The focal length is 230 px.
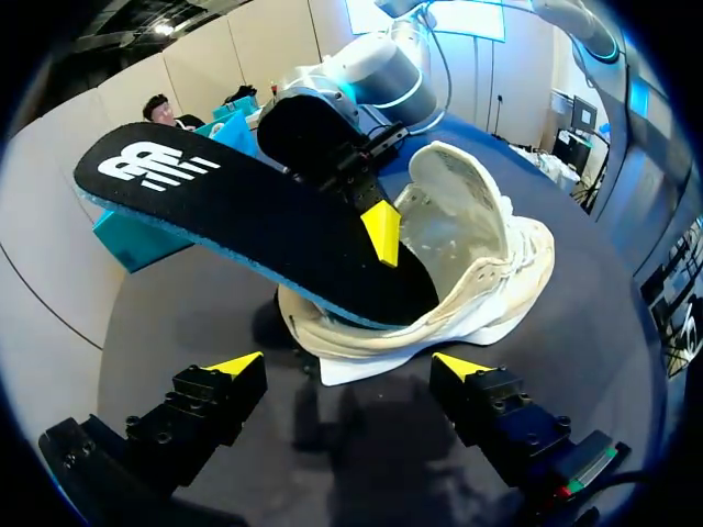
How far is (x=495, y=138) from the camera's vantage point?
1.509 ft

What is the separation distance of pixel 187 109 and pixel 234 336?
267.7cm

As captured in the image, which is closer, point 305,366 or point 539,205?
point 305,366

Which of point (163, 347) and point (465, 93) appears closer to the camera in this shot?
point (163, 347)

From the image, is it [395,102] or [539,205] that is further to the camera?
[539,205]

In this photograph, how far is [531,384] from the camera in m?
0.149

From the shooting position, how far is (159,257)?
33.6cm

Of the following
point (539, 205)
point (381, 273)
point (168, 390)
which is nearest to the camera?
point (381, 273)

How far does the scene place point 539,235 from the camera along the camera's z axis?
0.576 feet

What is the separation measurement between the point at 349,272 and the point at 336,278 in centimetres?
1.0

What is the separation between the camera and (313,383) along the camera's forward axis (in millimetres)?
189

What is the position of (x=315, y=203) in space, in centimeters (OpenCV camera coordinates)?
(-1.8, -3.5, 12.0)

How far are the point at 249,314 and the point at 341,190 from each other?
168mm

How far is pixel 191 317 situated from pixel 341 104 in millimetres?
318

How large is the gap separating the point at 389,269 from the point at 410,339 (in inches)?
1.80

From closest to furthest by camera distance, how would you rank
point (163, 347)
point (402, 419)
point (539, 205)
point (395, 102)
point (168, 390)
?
point (402, 419), point (168, 390), point (163, 347), point (395, 102), point (539, 205)

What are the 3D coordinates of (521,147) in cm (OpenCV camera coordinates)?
(199.6, -141.3, 186.3)

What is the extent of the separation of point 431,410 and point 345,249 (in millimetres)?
151

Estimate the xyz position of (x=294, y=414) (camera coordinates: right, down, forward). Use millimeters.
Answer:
(-48, 128, 172)

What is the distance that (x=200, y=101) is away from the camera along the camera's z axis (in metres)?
1.521

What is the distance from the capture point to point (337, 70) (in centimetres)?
22.6

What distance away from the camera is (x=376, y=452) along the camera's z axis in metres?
0.144

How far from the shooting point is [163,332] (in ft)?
0.785
